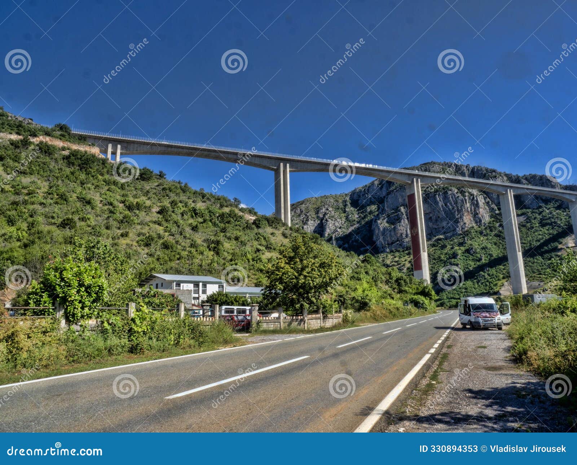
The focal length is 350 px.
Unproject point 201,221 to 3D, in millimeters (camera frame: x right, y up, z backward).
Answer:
(-14273, 1736, -56500)

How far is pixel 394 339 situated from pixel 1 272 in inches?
1188

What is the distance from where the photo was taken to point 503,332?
19.0 metres

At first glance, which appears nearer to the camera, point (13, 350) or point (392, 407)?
point (392, 407)

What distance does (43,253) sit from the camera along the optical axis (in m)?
31.3

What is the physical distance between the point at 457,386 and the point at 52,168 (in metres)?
61.2

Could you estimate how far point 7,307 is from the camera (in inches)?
374

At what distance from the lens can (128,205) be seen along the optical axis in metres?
51.3

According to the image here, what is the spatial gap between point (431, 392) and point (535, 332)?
5.23 m

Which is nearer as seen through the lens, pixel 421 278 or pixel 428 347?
pixel 428 347

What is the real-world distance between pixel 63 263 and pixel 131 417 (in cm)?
893

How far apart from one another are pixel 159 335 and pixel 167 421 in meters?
9.09

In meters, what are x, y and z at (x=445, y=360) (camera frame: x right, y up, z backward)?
(4.66, -3.80, -10.25)

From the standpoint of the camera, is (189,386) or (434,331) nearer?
(189,386)

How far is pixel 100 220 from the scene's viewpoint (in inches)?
1726

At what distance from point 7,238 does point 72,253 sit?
1806cm

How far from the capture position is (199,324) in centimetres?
1508

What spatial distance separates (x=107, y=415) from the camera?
194 inches

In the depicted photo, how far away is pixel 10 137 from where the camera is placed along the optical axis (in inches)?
2192

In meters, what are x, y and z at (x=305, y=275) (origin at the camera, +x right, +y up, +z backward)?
(1.23, -3.03, -24.34)

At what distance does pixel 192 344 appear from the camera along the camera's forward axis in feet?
46.0

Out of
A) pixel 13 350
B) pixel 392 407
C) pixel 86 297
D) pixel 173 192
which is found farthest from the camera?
pixel 173 192

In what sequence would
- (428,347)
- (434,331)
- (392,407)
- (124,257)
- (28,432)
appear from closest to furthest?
(28,432) < (392,407) < (428,347) < (434,331) < (124,257)
